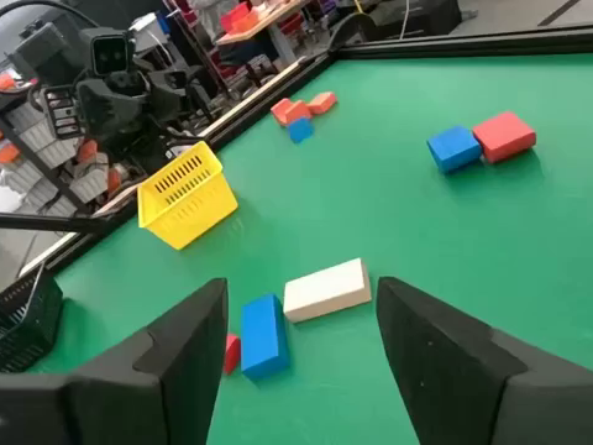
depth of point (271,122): 26 inches
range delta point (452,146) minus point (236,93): -130 inches
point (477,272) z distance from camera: 10 inches
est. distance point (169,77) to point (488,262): 17 inches
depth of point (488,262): 10 inches
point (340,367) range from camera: 10 inches
